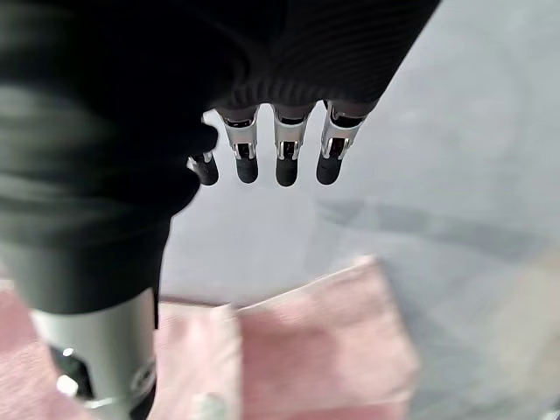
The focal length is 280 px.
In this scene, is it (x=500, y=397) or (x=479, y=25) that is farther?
(x=500, y=397)

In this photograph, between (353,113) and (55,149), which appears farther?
(353,113)

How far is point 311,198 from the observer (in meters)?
0.26

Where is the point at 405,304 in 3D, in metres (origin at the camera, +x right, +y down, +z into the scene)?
(0.170, 0.099, 0.341)

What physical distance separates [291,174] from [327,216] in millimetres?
120

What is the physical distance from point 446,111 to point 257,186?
0.633ft

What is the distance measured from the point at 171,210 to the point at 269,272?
0.21 m

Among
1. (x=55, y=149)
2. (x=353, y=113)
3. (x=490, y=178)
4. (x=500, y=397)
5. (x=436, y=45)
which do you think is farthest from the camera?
(x=500, y=397)

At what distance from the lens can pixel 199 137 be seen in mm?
68

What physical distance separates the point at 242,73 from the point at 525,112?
0.36m

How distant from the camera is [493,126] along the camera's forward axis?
28.1cm

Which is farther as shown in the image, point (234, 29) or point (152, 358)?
point (152, 358)

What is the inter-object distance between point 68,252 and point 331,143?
4.73 inches

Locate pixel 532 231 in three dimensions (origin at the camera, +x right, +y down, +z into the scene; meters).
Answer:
(0.345, 0.011, 0.359)

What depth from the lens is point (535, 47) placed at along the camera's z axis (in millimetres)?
262

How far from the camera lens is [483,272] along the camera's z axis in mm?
360

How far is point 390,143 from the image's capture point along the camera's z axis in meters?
0.26

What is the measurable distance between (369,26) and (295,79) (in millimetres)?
23

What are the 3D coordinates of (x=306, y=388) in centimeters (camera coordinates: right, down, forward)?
(4.2, 17.4, 29.4)

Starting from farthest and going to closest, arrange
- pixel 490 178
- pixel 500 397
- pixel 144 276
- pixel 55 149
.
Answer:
pixel 500 397 > pixel 490 178 > pixel 144 276 > pixel 55 149

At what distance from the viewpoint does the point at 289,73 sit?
0.269 ft

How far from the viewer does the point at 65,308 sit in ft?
0.21

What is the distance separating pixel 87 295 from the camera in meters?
0.06
